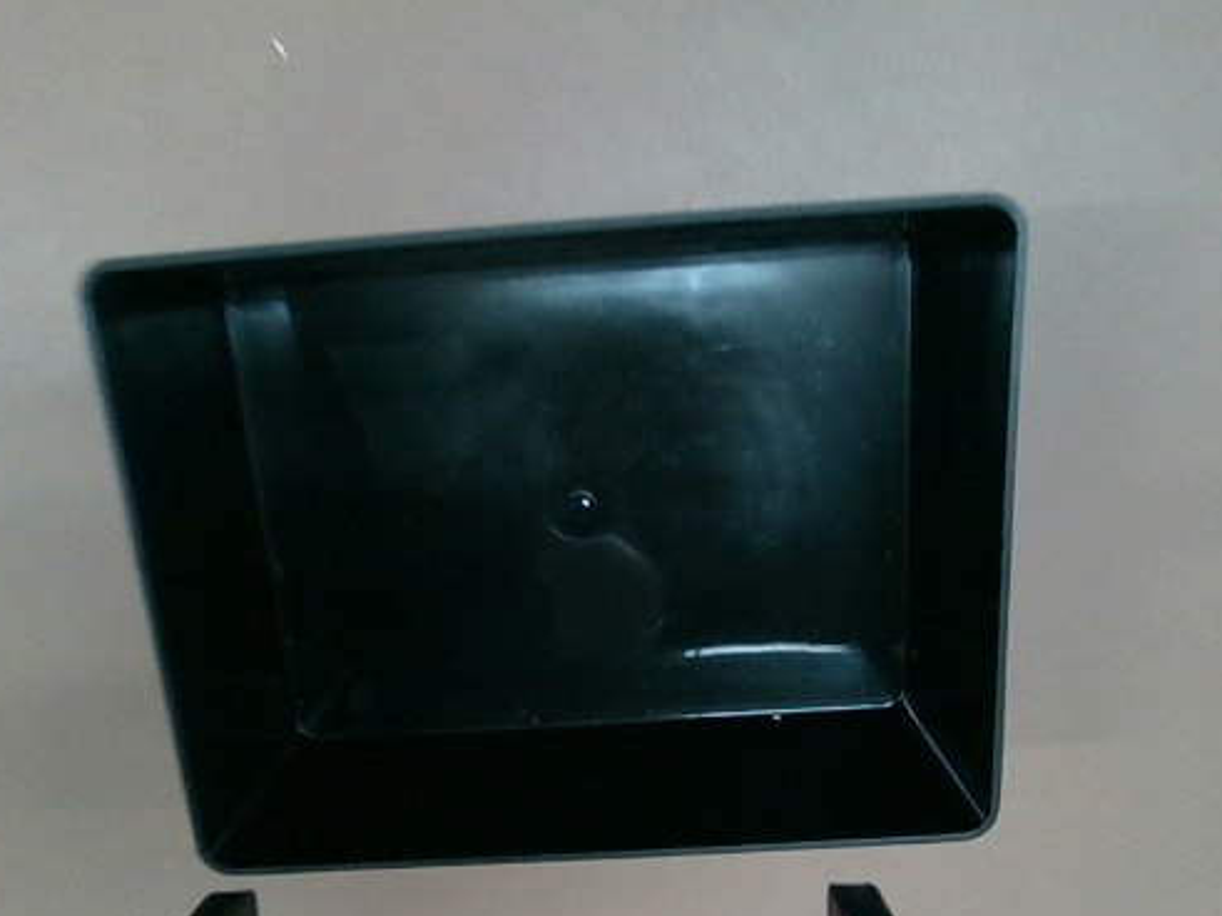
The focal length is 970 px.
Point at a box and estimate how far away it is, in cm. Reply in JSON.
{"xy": [583, 538], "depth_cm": 44.9}
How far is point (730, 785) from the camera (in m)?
0.414
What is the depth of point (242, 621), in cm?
42.7
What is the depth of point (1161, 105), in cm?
38.7
